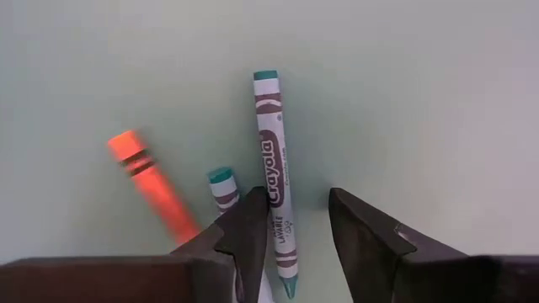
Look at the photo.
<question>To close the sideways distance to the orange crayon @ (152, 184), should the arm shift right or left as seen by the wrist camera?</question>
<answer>left</answer>
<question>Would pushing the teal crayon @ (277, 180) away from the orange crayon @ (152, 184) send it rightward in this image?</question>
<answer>yes</answer>
